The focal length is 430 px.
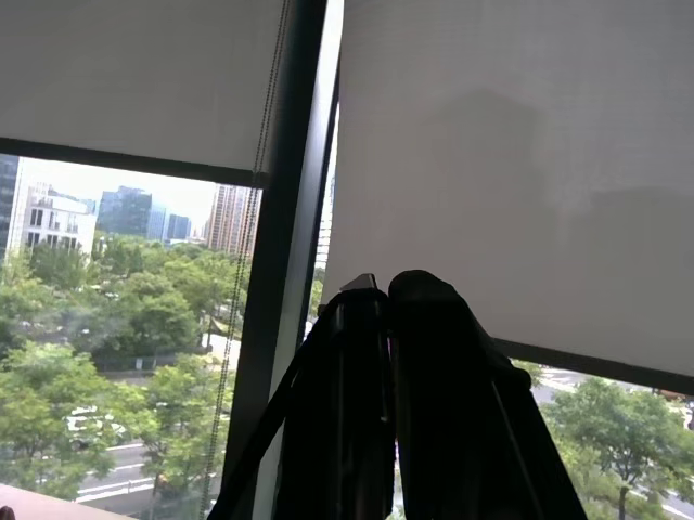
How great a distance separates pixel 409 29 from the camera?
21.03 inches

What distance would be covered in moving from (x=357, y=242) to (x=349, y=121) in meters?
0.16

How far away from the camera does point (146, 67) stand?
0.60m

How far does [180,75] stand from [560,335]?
59.5 cm

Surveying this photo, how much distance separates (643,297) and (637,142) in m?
0.17

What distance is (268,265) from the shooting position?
1.913ft

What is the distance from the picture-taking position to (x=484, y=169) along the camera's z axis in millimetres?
522

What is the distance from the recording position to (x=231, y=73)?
0.58 m

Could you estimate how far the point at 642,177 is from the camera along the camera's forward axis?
48.1cm

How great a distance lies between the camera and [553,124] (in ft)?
1.64

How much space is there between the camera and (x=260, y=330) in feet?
1.96

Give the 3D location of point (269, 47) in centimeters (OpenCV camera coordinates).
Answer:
(-9.7, -28.6, 57.4)

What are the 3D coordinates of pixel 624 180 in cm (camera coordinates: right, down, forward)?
(31.7, -9.2, 48.6)

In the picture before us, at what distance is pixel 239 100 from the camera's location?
0.58m

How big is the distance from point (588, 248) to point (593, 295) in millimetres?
55

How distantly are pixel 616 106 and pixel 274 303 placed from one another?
47.2 centimetres

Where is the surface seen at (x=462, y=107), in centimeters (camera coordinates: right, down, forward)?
(14.5, -18.7, 52.4)

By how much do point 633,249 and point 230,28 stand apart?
0.57 meters
